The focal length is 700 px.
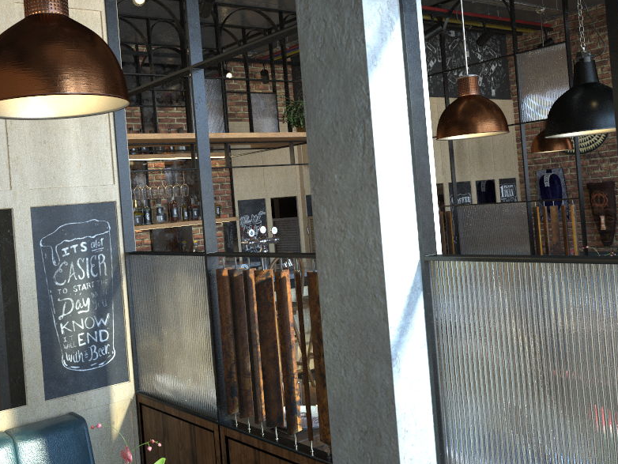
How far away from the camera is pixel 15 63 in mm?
1406

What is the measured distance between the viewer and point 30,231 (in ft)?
8.60

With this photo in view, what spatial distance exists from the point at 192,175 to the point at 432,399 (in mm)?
5831

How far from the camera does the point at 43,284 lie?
2664 mm

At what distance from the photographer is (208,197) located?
2.44 m

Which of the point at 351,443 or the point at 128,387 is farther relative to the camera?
the point at 128,387

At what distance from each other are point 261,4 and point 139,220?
7.73 feet

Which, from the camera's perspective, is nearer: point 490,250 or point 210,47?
point 490,250

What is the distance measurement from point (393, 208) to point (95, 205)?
1.57 m

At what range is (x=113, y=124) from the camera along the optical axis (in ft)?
9.41

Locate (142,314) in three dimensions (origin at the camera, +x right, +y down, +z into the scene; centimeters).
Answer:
(-69, 34, 285)

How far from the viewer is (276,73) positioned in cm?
812

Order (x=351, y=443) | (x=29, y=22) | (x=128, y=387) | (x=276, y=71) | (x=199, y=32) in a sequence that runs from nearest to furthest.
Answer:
(x=29, y=22) → (x=351, y=443) → (x=199, y=32) → (x=128, y=387) → (x=276, y=71)

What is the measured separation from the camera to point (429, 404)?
1.75m

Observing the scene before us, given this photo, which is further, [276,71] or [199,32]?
[276,71]

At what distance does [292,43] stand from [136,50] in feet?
5.80

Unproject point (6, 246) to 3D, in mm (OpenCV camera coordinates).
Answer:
(-1162, 58, 2564)

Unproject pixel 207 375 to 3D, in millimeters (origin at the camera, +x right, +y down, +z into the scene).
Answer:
(-366, 520, 2515)

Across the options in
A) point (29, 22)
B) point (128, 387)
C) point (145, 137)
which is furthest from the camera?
point (145, 137)

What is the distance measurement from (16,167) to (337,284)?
59.1 inches

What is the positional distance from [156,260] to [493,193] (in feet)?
19.2

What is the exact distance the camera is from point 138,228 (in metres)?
6.66

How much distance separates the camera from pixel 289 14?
20.8 ft
